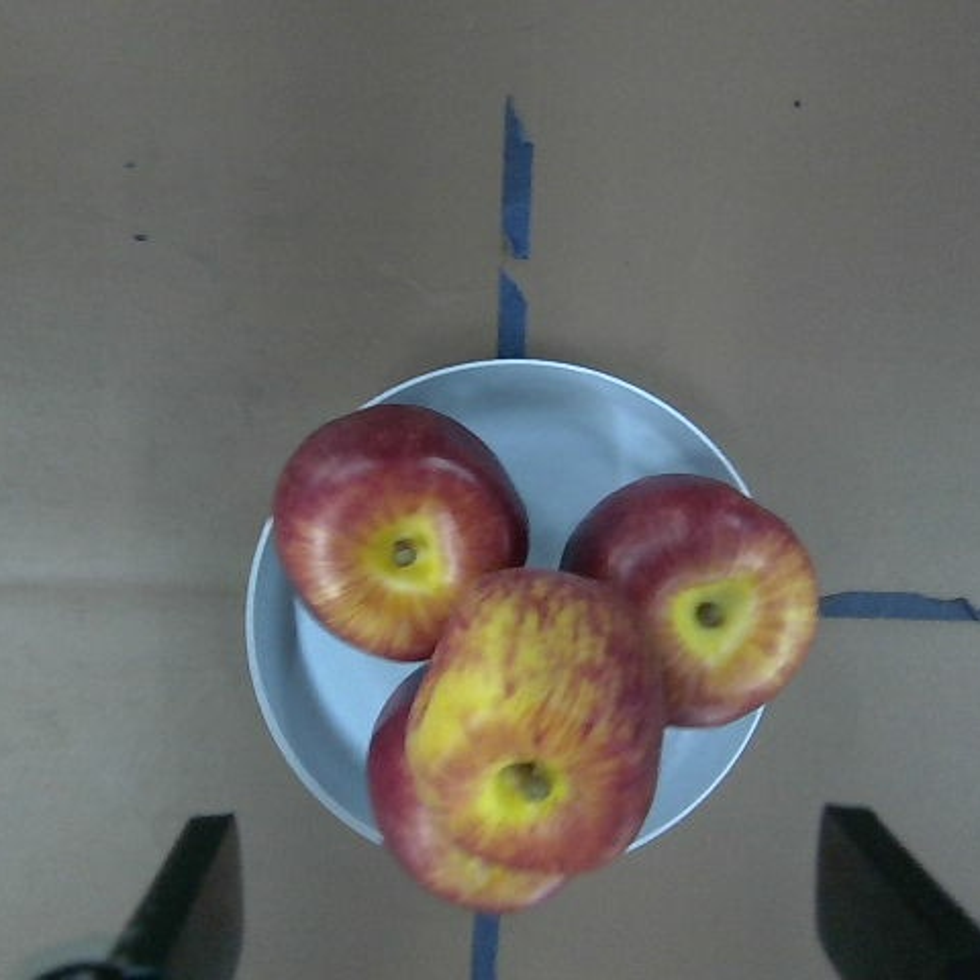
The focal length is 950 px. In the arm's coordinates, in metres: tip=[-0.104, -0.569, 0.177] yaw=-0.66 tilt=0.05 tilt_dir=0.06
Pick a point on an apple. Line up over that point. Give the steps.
Apple: at (397, 509)
Going straight down, the gripper lands at: (498, 733)
Error right in the image ≈ -0.023 m
Error up in the image ≈ 0.046 m
Image right, in the arm's axes = (cos(yaw), sin(yaw)) = (cos(-0.66), sin(-0.66)) = (0.790, -0.613)
Image up, in the arm's axes = (-sin(yaw), cos(yaw)) = (0.613, 0.790)
Move = error right × image right + error up × image up = -0.023 × (0.790, -0.613) + 0.046 × (0.613, 0.790) = (0.010, 0.050) m
Goal = tip + move = (-0.104, -0.569) + (0.010, 0.050) = (-0.094, -0.519) m
Distance to move = √(0.010² + 0.050²) = 0.051 m
Lined up before the move (within 0.02 m)? 0.051 ≥ 0.02, so no
